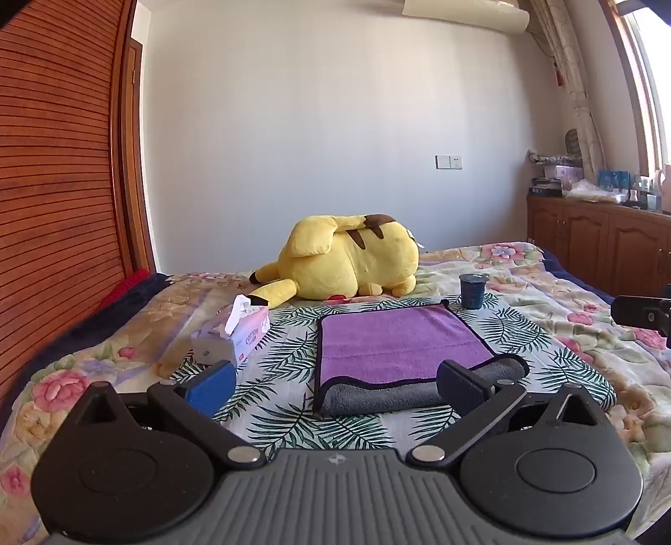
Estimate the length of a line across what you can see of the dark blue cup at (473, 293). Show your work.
Actual size ≈ 8.0 cm
Edges: (473, 273), (473, 310)
Apparent size = 310 − 273 = 37 px
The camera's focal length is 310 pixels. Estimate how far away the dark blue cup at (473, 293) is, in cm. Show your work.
Distance from the camera = focal length × actual size ÷ apparent size = 310 × 8.0 ÷ 37 = 67.0 cm
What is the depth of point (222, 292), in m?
0.897
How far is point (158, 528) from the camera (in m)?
0.034
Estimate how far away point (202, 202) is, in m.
1.732
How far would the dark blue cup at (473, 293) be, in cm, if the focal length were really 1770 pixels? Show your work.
Distance from the camera = focal length × actual size ÷ apparent size = 1770 × 8.0 ÷ 37 = 382.7 cm
